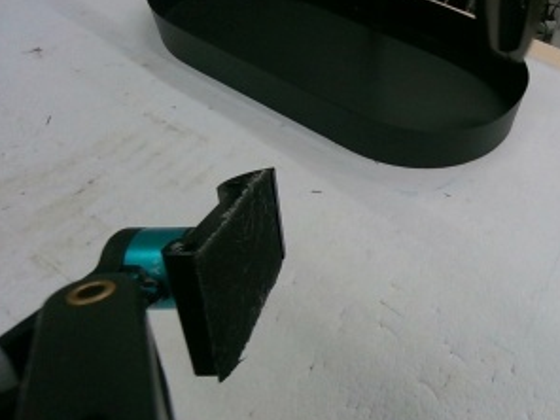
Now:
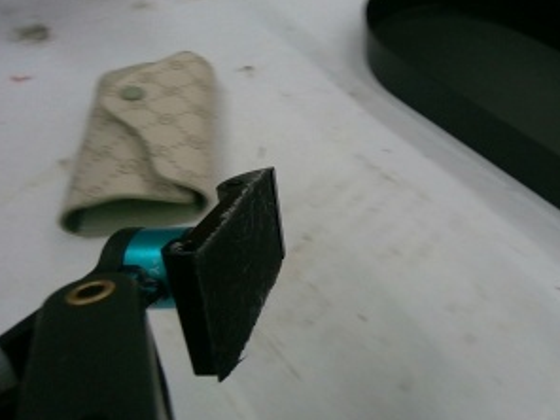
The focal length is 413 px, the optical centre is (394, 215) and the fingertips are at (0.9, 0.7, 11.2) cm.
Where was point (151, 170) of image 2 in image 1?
out of view
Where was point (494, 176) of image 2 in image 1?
[269, 117]
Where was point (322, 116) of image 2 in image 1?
[113, 85]
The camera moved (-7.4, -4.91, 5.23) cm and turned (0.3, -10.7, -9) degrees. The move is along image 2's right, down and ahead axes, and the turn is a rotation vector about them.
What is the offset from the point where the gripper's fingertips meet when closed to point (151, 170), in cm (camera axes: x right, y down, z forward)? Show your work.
Same point in image 1: out of view, so can't triangulate
Depth by eye ≈ 19.4 cm
Right of the camera = (x - centre x) * depth / focal length = (151 - 394) * 19.4 / 413 = -11.4 cm
Down from the camera = (y - centre y) * depth / focal length = (170 - 215) * 19.4 / 413 = -2.1 cm
Offset = (right, down, depth) - fingertips = (-11.4, -2.1, 19.4) - (0.9, 0.7, 11.2) = (-12.3, -2.8, 8.2) cm
Between the fingers? no
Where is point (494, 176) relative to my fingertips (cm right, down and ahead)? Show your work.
Same point in image 1: (269, 117)
Lens distortion: small
Without the rotation = (269, 117) rotated by (-0.3, 10.7, 9) degrees = (365, 111)
Shift in x = 365 - 494 = -129 px
Pixels from centre = 365 - 394 = -29 px
Depth = (focal length * move right - pixels from centre * move ahead) / shift = (413 * (-7.4) - (-29) * 5.23) / (-129) = (-3056.2 - (-151.67)) / (-129) = -2904.53 / (-129) = 22.5 cm
Right of the camera = (x - centre x) * depth / focal length = (494 - 394) * 22.5 / 413 = 5.4 cm
Down from the camera = (y - centre y) * depth / focal length = (176 - 215) * 22.5 / 413 = -2.1 cm
Offset = (right, down, depth) - fingertips = (5.4, -2.1, 22.5) - (0.9, 0.7, 11.2) = (4.5, -2.8, 11.3) cm
Between the fingers? no
